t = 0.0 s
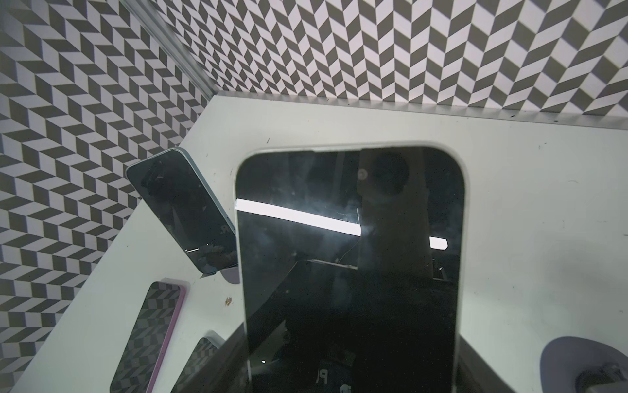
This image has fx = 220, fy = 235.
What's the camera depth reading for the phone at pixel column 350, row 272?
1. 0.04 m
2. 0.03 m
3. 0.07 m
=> 3
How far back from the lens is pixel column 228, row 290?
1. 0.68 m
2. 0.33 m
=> 2
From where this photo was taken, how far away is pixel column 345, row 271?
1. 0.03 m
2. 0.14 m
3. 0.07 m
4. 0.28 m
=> 3
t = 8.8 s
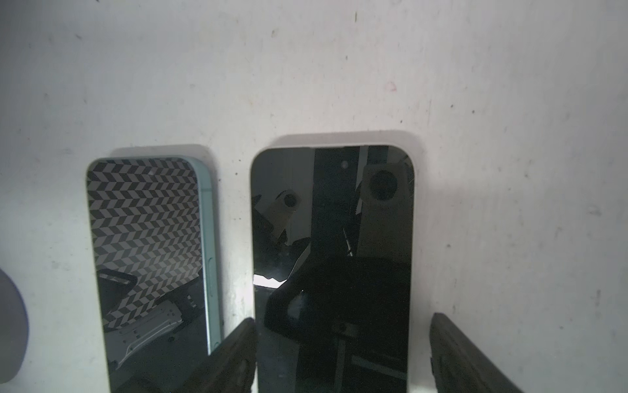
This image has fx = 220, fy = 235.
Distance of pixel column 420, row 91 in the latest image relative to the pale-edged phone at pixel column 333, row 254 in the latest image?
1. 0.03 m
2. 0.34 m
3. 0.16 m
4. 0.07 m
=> 4
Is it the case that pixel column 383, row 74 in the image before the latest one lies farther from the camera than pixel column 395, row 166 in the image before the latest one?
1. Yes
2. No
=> 1
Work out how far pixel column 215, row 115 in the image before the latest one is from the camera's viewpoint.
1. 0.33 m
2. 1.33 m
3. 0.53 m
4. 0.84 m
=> 3
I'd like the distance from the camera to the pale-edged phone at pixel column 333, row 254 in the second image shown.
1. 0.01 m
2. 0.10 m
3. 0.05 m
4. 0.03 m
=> 2
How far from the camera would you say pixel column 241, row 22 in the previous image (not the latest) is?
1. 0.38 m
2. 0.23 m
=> 1
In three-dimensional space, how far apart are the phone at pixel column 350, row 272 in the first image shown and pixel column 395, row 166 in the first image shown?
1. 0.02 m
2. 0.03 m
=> 2
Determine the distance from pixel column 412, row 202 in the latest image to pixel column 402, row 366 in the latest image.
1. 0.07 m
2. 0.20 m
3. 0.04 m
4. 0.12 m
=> 1
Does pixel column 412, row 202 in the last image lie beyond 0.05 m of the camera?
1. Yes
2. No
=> 1
